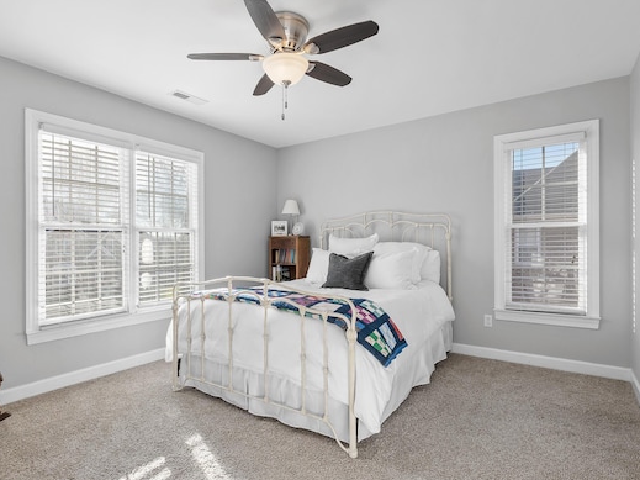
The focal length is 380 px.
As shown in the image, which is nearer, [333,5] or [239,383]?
[333,5]

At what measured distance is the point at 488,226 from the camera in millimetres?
4078

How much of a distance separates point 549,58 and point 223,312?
3.18 m

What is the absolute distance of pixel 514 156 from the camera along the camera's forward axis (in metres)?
4.01

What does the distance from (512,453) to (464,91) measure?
301cm

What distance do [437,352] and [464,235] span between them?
1.29 metres

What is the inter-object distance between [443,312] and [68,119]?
3.78 m

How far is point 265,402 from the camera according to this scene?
2548 millimetres

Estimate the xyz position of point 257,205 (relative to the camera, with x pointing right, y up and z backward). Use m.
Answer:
(-0.88, 0.47, -5.23)

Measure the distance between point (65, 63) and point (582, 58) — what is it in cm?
404

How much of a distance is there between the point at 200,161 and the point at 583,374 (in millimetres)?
4369

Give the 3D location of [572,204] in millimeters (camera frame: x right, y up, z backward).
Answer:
(2335, 333, -3750)

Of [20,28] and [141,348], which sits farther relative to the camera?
[141,348]

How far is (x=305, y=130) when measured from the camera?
4799mm

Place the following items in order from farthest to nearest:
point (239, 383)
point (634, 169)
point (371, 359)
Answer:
point (634, 169)
point (239, 383)
point (371, 359)

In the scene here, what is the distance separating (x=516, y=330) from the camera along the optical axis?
3960 millimetres

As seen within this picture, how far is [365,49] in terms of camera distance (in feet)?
9.37

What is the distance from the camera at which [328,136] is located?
16.7 feet

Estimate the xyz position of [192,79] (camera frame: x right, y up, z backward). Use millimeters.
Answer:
(-1101, 1382, -3238)

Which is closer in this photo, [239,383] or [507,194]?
[239,383]

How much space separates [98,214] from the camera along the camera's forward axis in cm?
338

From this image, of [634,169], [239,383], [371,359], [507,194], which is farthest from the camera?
[507,194]

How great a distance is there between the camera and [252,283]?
500 cm
